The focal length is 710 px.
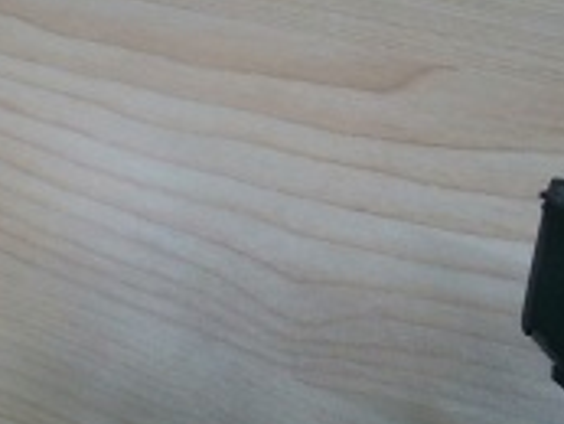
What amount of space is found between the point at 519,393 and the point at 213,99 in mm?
89

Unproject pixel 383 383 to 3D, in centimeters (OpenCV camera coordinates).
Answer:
(1.7, 2.9, 12.5)

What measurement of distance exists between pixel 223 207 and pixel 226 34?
0.06 metres

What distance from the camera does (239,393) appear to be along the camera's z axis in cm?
12.4

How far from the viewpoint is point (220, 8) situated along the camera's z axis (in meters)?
0.19

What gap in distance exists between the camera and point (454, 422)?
0.12m

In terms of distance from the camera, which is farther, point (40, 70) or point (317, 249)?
point (40, 70)

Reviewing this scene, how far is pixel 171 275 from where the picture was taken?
0.450ft

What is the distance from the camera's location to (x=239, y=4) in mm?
186

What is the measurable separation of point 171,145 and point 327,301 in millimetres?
51

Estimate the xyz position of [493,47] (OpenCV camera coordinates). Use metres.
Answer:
(0.049, -0.039, 0.175)

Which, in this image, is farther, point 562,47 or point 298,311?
point 562,47

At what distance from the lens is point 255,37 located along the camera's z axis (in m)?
0.18

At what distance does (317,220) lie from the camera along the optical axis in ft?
0.48

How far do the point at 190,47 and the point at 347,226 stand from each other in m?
0.07

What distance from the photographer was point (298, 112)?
16.3 centimetres

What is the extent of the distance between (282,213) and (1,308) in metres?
0.06

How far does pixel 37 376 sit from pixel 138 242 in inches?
1.29

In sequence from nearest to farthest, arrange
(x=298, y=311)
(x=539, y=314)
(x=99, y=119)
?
(x=539, y=314), (x=298, y=311), (x=99, y=119)

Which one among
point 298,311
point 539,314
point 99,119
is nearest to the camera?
point 539,314

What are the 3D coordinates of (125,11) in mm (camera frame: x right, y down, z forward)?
(-42, -54, 185)

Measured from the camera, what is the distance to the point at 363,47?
0.18 metres

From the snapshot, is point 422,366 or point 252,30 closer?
point 422,366
